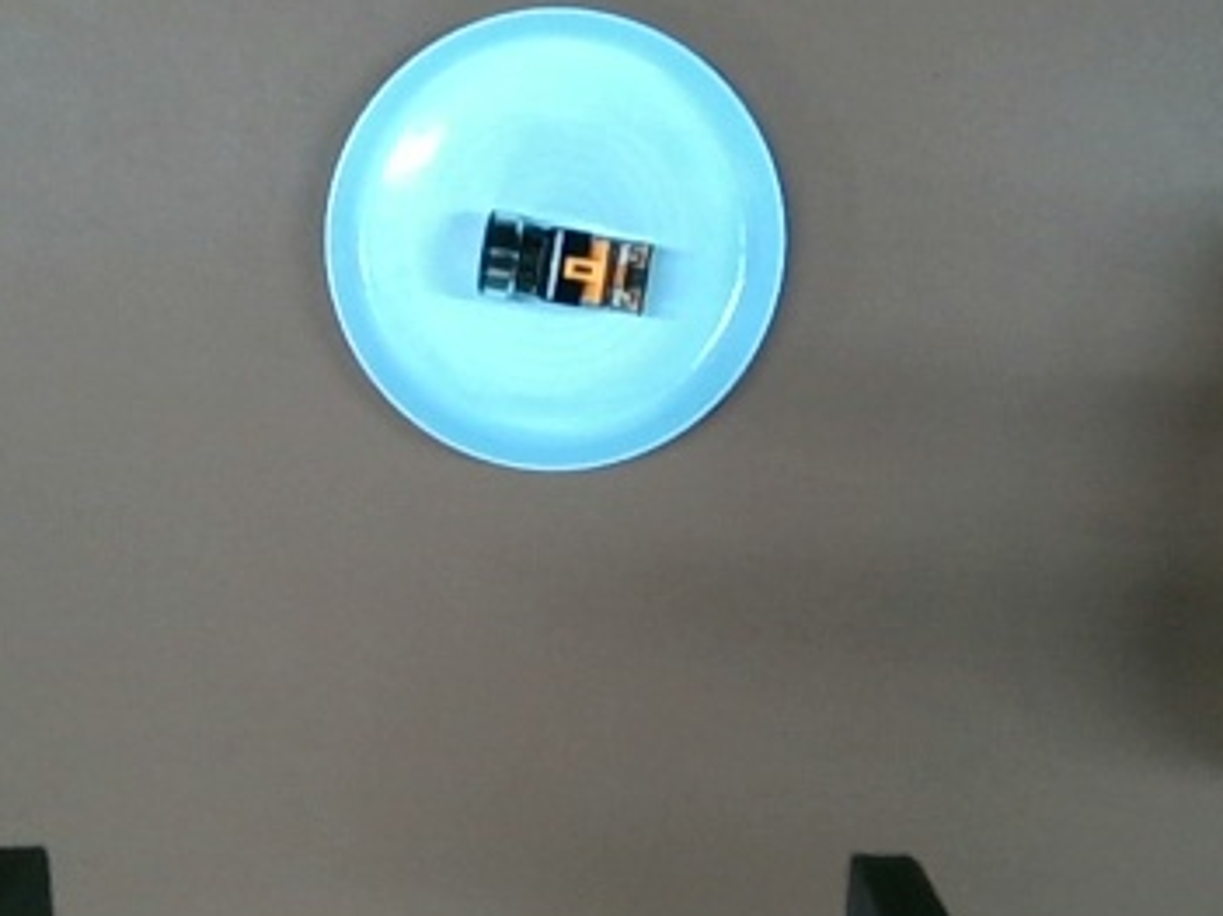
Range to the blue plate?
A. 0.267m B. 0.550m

B. 0.550m

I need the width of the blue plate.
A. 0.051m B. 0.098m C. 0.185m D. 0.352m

C. 0.185m

